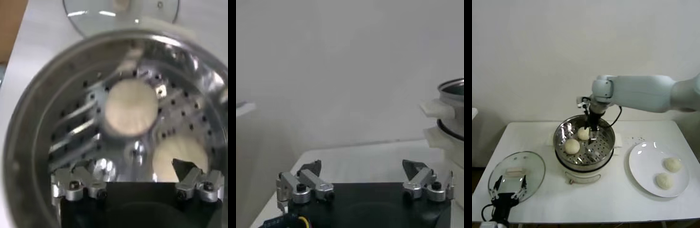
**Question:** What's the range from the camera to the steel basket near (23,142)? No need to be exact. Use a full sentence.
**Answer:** The steel basket near (23,142) sits 25 cm from the camera.

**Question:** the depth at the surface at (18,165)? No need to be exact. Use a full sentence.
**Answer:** The distance from the camera to the surface at (18,165) is 24 cm.

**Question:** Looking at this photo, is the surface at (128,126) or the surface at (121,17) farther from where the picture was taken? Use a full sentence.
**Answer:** Looking at the surface at (128,126) and the surface at (121,17), the one further back is the surface at (121,17).

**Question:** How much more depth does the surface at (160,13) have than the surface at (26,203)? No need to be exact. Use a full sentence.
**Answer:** The front-to-back separation from the surface at (26,203) back to the surface at (160,13) is 25 cm.

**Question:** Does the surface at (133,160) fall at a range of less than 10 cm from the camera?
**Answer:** nope

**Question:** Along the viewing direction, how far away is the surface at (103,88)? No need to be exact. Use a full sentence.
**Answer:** The image puts the surface at (103,88) at a depth of 31 cm.

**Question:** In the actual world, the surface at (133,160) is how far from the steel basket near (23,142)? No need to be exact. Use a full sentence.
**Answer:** The distance of the surface at (133,160) from the steel basket near (23,142) is about 14 cm.

